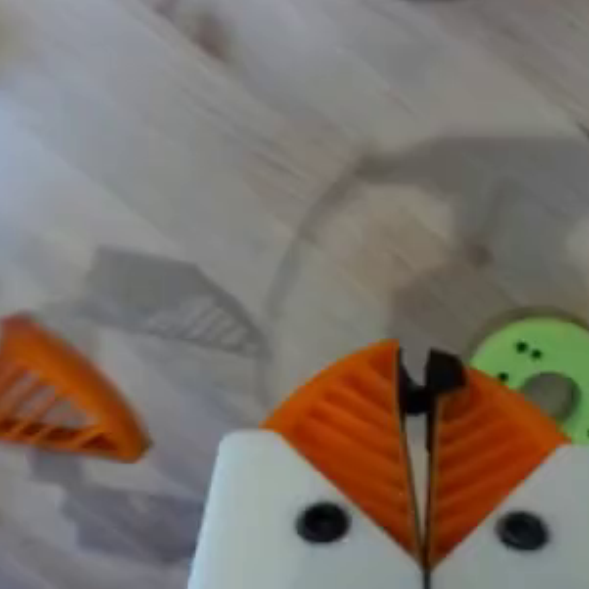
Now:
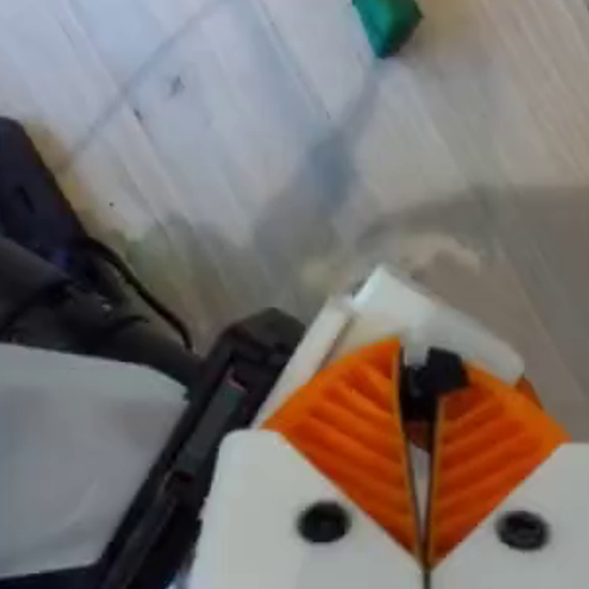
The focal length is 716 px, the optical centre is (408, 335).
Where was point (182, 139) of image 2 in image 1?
out of view
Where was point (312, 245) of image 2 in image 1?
out of view
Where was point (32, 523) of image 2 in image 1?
out of view
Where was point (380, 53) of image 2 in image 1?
out of view
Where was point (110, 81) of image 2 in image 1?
out of view
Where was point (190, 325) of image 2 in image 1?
out of view
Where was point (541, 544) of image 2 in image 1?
on the gripper
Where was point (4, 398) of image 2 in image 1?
out of view
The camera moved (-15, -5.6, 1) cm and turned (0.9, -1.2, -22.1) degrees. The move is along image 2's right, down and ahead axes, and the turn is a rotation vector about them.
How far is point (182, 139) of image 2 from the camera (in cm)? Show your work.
Match in image 1: out of view, so can't triangulate
Estimated depth ~ 38.3 cm
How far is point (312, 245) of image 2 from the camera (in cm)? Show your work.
Match in image 1: out of view, so can't triangulate
Estimated depth ~ 38.3 cm
